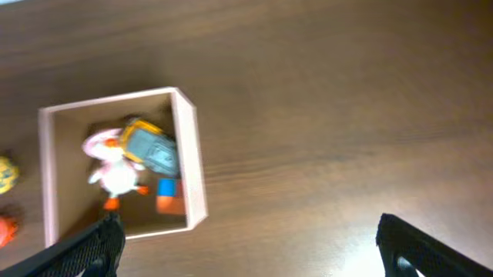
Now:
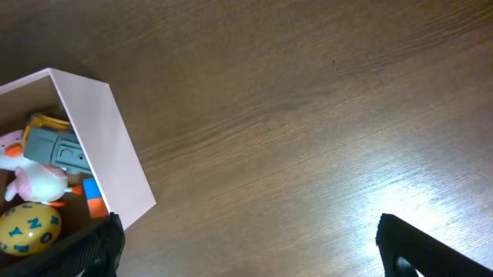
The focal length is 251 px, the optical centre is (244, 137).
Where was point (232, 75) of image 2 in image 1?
[295, 122]
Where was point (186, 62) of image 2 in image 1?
[260, 104]
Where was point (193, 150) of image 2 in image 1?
[249, 176]
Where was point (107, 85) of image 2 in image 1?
[196, 107]
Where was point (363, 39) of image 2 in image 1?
[406, 117]
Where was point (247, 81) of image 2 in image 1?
[306, 130]
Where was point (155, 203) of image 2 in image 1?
[207, 215]
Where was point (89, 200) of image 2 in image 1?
[159, 197]
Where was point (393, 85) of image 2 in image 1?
[427, 159]
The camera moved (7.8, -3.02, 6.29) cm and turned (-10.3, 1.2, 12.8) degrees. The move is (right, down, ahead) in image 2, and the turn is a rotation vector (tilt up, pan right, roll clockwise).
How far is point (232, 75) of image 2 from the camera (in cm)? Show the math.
Match in image 1: (295, 122)
Lens distortion: small
With the camera's turn undone = (295, 122) rotated by (10.3, -1.2, -12.8) degrees = (281, 65)
Disparity in x = 281 - 232 = 49 px
Pixels from centre = 281 - 244 = 37 px
Depth = (focal length · move right - pixels from centre · move ahead) / disparity = (251 · 7.8 - 37 · 6.29) / 49 = (1957.8 - 232.73) / 49 = 1725.07 / 49 = 35.2 cm
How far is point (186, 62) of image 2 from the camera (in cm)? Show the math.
Match in image 1: (260, 104)
Lens distortion: small
With the camera's turn undone = (260, 104) rotated by (10.3, -1.2, -12.8) degrees = (242, 55)
Disparity in x = 242 - 186 = 56 px
Pixels from centre = 242 - 244 = -2 px
Depth = (focal length · move right - pixels from centre · move ahead) / disparity = (251 · 7.8 - (-2) · 6.29) / 56 = (1957.8 - (-12.58)) / 56 = 1970.38 / 56 = 35.2 cm
